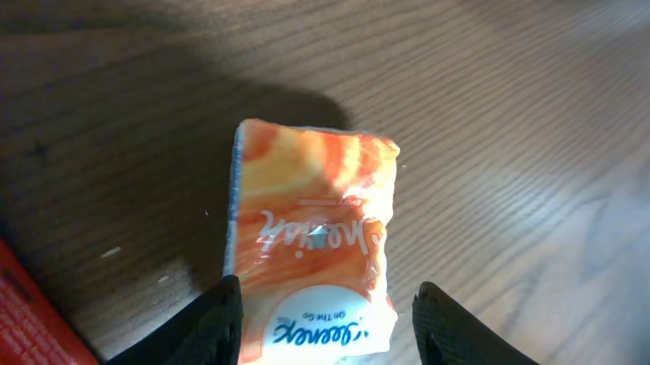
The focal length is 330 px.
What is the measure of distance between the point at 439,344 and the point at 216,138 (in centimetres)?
9.1

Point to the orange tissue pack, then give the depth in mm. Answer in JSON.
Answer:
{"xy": [310, 233], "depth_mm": 100}

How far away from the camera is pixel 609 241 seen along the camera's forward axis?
0.803 ft

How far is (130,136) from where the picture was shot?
10.1 cm

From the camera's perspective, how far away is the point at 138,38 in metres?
0.101

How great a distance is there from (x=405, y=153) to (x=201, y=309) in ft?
0.356

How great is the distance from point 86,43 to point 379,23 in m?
0.108

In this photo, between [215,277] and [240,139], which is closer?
[240,139]

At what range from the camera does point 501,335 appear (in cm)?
18.8

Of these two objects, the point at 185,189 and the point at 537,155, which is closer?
the point at 185,189

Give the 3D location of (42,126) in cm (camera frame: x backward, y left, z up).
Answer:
(-9.1, 8.0, 1.6)

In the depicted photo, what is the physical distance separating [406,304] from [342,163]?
3.53 inches

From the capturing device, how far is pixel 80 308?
9.6 centimetres

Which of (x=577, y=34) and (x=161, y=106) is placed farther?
(x=577, y=34)

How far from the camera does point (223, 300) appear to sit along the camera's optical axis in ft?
0.275

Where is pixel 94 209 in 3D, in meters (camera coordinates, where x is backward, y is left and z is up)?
(-0.098, 0.070, -0.008)

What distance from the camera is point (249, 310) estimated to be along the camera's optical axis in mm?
96

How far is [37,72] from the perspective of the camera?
0.297 feet
